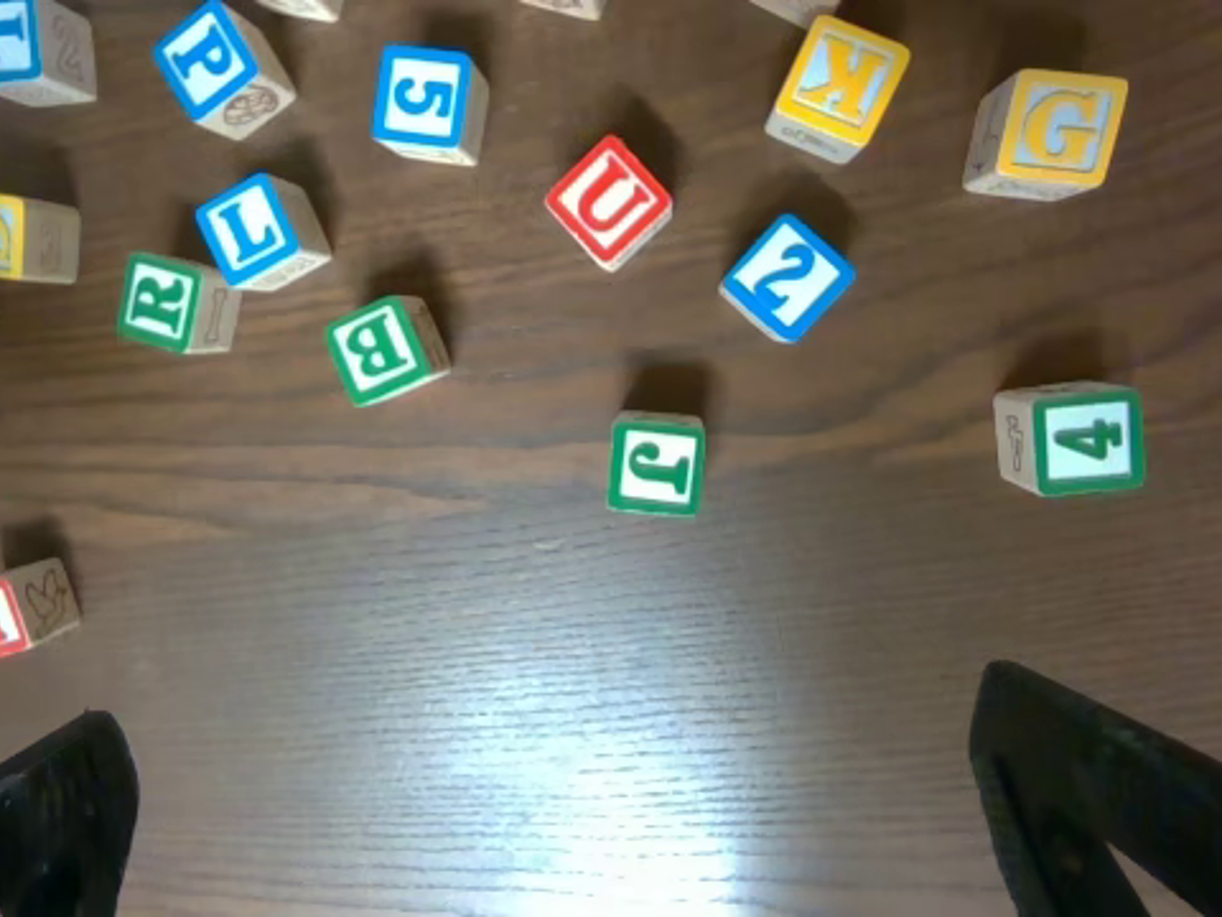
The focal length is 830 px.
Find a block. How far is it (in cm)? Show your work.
Position in the image: (1073, 449)
Opposite edges: (1065, 386), (1075, 492)
Size in the image = sqrt((1075 - 1065)**2 + (492 - 386)**2) = 106 px
Actual size ~ 3.3 cm
Distance from the camera = focal length * actual size / size in the image = 830 * 3.3 / 106 = 25.8 cm
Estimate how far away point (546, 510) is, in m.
0.311
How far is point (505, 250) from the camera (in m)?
0.299
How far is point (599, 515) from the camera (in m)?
0.308
